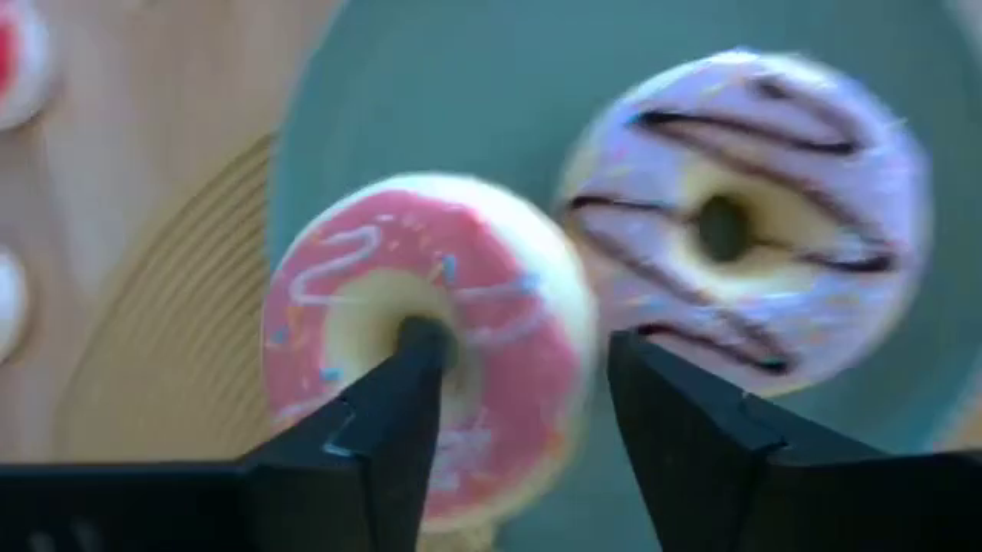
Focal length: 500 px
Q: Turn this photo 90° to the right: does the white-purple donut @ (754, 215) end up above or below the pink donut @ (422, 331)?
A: below
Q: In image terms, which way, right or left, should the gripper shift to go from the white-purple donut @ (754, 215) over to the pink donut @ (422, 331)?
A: left
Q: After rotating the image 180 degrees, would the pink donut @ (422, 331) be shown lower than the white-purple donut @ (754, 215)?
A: no
